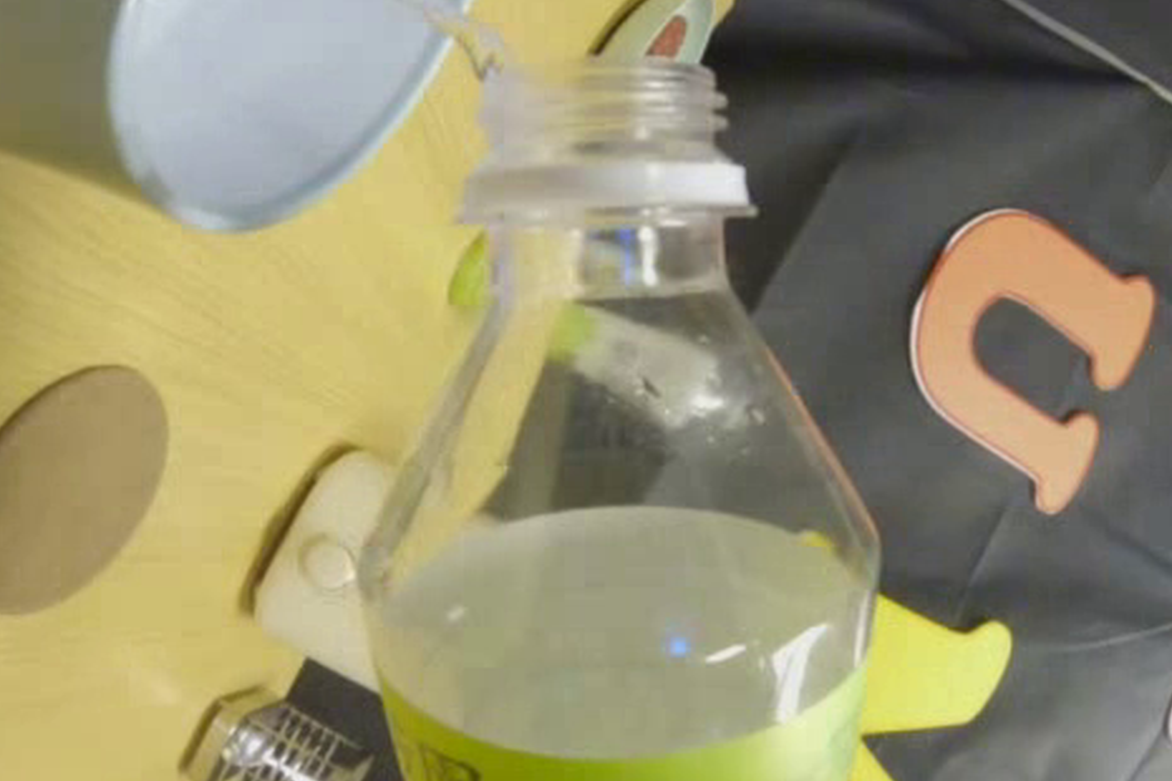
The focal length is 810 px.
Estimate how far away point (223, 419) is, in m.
0.385
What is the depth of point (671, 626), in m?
0.083
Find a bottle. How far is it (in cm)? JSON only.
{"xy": [618, 563], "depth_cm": 8.5}
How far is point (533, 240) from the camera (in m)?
0.091
